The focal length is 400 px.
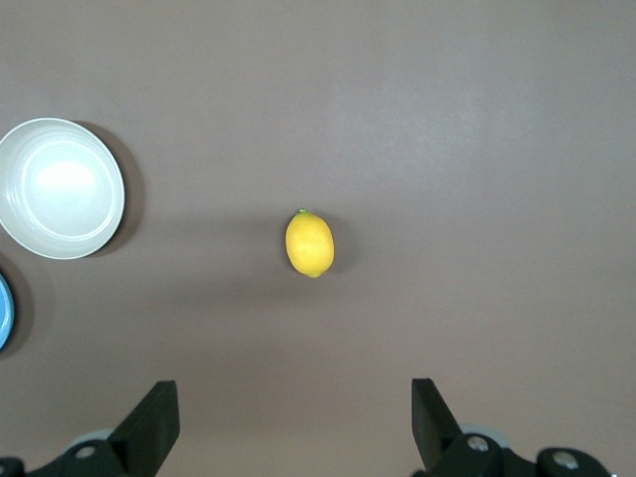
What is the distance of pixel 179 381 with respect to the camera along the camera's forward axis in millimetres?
624

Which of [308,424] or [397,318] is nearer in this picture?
[397,318]

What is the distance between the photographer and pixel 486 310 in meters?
0.567

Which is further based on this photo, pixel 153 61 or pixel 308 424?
pixel 308 424

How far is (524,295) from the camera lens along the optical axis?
56.0 cm

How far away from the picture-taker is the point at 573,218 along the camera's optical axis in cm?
53.7

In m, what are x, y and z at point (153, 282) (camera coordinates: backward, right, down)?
(-0.600, -0.248, 0.066)

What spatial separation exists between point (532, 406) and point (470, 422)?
0.095 m

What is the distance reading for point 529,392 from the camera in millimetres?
582

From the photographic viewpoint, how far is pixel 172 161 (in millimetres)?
568

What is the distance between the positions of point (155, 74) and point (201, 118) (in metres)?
0.087

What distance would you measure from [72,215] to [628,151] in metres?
0.779

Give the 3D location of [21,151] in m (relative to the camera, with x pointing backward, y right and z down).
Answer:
(-0.563, -0.421, -0.123)

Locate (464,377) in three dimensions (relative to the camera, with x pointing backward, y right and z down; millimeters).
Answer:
(-586, 219, 207)

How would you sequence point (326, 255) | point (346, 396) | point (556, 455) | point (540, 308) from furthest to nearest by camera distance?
1. point (346, 396)
2. point (540, 308)
3. point (326, 255)
4. point (556, 455)

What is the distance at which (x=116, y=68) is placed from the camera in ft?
1.809

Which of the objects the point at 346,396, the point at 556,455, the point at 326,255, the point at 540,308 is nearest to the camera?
the point at 556,455

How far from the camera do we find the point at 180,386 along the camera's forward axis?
2.049ft

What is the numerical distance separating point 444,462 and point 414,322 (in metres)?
0.498

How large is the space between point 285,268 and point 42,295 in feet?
1.264

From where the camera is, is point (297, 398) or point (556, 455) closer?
point (556, 455)

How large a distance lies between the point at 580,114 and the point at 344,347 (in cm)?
45.3

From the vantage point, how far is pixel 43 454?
2.180ft
